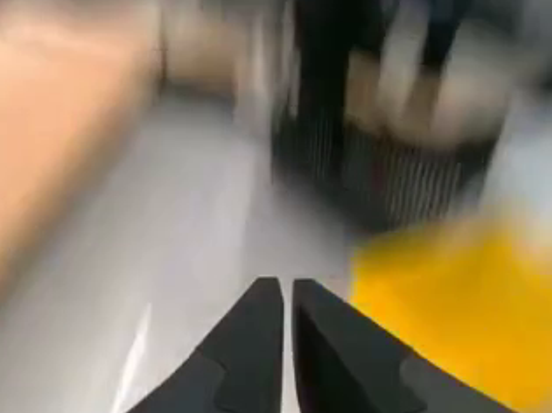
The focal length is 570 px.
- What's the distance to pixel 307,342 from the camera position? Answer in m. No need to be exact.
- 0.09 metres.
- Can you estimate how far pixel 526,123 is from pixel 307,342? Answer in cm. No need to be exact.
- 61 centimetres.
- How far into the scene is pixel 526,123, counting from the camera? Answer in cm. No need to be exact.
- 63 centimetres.
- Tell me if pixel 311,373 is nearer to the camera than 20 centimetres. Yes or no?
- Yes.
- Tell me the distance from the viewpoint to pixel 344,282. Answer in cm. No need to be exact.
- 41 centimetres.
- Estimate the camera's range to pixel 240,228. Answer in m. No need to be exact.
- 0.43 metres.
